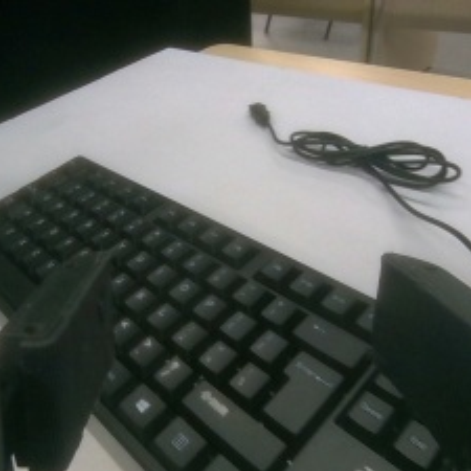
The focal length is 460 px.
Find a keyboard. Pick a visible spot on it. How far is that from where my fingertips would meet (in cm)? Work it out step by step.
Where the fingertips would meet: at (238, 286), depth ≈ 11.2 cm
Keyboard: at (250, 405), depth ≈ 18.4 cm
Ahead = object depth - fingertip depth = 18.4 - 11.2 = 7.2 cm
Right of the fingertips ≈ 1.1 cm
Down from the fingertips ≈ 5.3 cm
Distance = sqrt(ahead^2 + right^2 + down^2) = sqrt(7.2^2 + 1.1^2 + 5.3^2) = 9.0 cm
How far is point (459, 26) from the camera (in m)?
1.36
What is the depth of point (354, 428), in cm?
17.0
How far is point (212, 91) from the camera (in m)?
0.49
